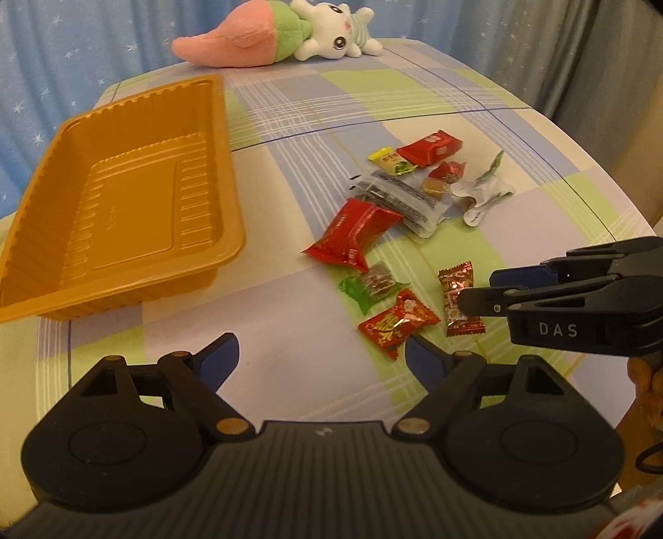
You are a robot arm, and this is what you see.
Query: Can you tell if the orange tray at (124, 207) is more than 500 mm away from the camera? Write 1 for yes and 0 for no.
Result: 0
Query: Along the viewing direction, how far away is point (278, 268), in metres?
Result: 0.230 m.
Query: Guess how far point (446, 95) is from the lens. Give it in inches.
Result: 17.0 in.
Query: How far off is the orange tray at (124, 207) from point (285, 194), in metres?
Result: 0.165 m.
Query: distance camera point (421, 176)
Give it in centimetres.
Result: 29.8 cm.
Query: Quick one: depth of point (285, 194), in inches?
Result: 10.9 in.
